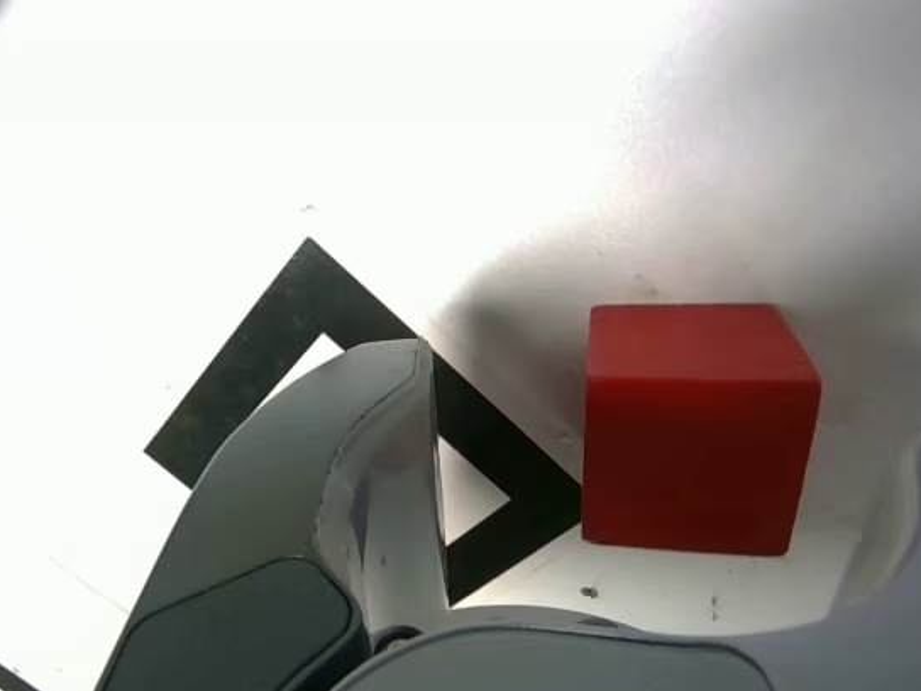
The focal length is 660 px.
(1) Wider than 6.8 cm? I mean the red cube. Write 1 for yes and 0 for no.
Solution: 0
